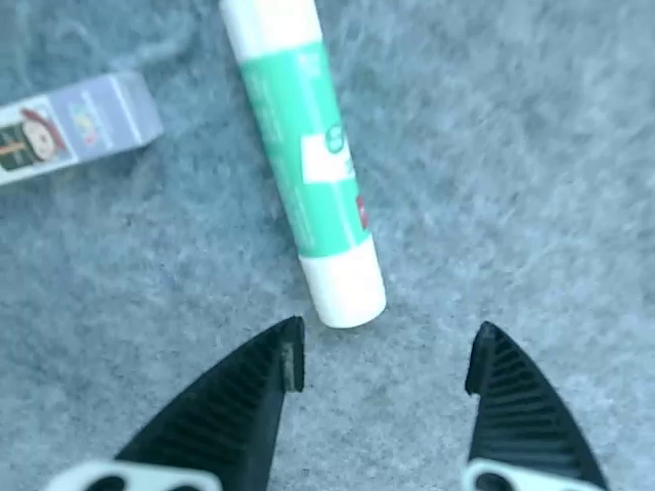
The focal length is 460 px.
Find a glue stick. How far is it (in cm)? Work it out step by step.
Pixel: (302, 153)
Edge pixels: (272, 168), (348, 144)
Span in the image = sqrt((348 - 272)**2 + (168 - 144)**2) = 80 px
Physical span ~ 2.0 cm
Depth = focal length * physical span / span in the image = 460 * 2.0 / 80 = 11.5 cm
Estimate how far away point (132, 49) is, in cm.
11.2
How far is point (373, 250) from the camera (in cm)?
12.6
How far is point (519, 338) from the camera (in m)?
0.145
